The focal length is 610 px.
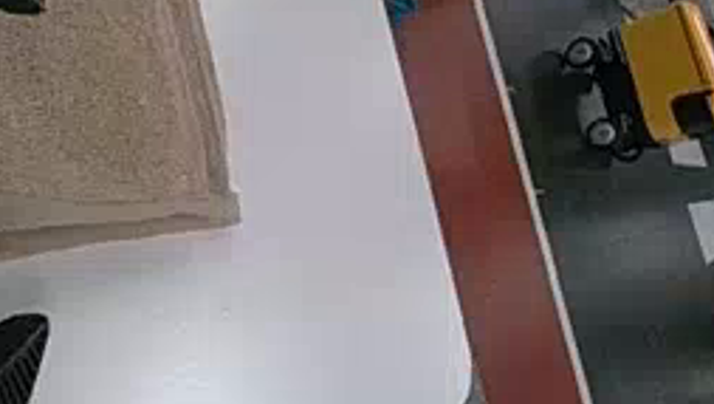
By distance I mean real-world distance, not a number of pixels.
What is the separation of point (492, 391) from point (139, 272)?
209.8 centimetres

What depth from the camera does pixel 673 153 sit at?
6.253m

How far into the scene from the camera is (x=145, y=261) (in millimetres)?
263

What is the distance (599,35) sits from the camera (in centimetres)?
508.2

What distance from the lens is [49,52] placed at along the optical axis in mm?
237

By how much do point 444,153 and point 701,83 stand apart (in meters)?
1.971

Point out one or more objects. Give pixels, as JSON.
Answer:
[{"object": "end hem", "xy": [29, 230]}]

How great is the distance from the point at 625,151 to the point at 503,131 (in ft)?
4.742

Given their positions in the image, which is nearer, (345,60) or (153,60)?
(153,60)

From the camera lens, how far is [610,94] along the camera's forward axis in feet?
12.700

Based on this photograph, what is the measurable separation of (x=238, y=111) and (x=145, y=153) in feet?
0.264

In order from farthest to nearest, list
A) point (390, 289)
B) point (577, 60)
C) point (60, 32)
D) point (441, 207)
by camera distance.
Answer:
point (577, 60), point (441, 207), point (390, 289), point (60, 32)

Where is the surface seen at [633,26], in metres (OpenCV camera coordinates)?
(1.608, -1.033, 3.729)

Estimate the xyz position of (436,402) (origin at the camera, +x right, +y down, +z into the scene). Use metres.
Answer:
(0.049, 0.128, 0.410)

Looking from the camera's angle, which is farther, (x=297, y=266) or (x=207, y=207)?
(x=297, y=266)

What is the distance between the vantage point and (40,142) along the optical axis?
225 mm

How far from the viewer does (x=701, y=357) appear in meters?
4.832

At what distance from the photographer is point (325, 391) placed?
13.13 inches
